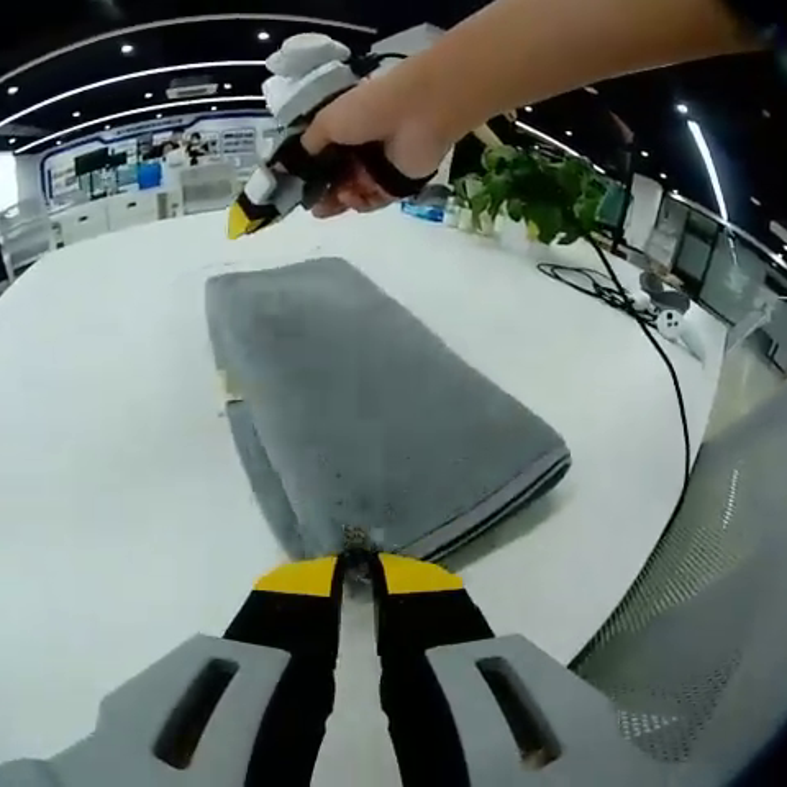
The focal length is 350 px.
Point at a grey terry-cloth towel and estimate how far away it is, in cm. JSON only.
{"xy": [371, 435], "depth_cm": 18.5}
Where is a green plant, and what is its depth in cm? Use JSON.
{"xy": [541, 192], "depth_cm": 62.5}
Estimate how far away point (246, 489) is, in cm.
17.7
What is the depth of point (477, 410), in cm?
20.8
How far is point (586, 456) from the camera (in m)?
0.23
